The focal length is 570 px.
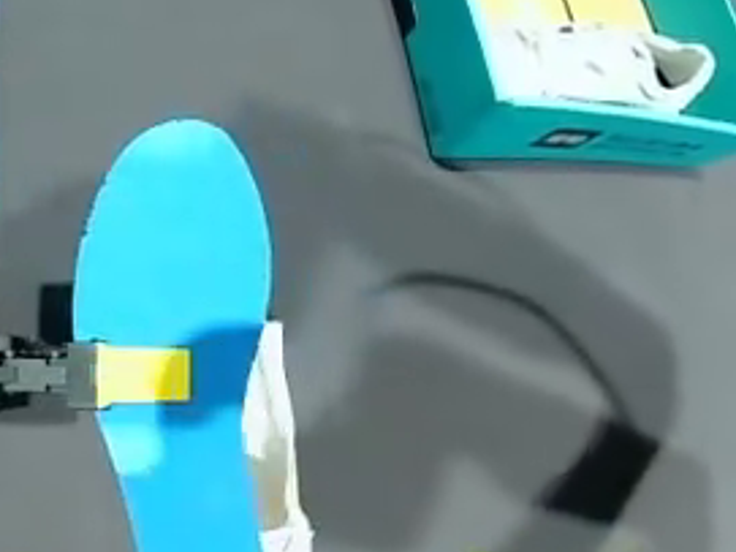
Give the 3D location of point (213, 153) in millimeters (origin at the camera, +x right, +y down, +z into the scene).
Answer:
(-70, -59, 261)

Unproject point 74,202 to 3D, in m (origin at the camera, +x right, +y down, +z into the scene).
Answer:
(-0.244, -0.069, 0.442)

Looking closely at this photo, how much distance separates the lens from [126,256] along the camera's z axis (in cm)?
23.7

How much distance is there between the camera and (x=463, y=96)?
445mm

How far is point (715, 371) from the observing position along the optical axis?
603 mm

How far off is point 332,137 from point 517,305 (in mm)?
228

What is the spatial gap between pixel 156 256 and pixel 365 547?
352mm

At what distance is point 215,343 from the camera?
238 mm

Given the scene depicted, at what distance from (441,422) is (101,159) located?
377 millimetres

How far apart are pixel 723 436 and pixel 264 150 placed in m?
0.62

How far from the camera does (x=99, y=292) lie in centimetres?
23.1

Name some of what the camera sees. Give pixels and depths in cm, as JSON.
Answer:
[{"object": "shoe", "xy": [289, 488], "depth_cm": 35.9}, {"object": "insole", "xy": [177, 240], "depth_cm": 24.4}]

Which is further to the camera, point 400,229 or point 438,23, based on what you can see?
point 400,229

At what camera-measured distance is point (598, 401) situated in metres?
0.55

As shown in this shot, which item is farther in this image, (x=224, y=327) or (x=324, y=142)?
(x=324, y=142)

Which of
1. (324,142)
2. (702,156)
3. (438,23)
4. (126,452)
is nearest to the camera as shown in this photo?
(126,452)

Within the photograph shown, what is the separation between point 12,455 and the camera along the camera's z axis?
401mm

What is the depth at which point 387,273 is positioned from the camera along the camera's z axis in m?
0.51
